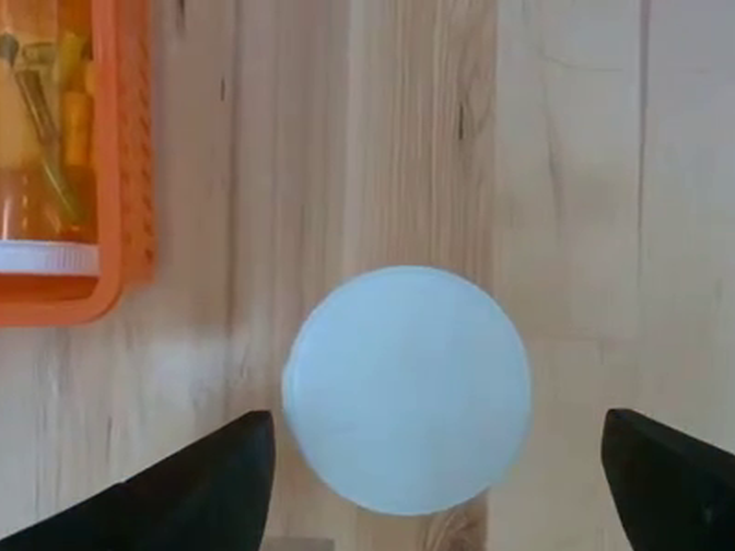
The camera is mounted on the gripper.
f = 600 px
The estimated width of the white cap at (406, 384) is 44 millimeters.
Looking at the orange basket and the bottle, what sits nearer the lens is the orange basket.
